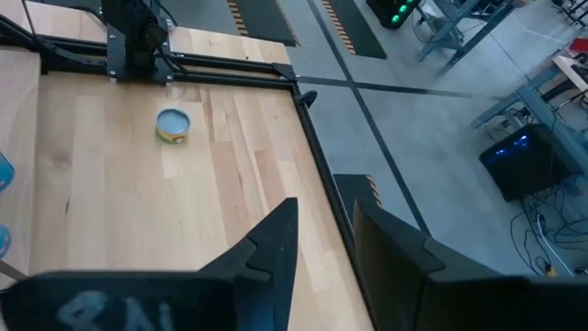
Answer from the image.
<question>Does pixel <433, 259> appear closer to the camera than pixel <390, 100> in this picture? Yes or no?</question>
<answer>Yes</answer>
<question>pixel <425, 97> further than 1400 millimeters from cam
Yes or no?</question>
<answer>Yes</answer>
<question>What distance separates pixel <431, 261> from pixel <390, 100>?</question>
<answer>2728 millimeters</answer>
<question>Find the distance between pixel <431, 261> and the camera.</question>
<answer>62 millimeters</answer>
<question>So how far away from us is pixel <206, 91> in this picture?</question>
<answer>695 millimeters</answer>
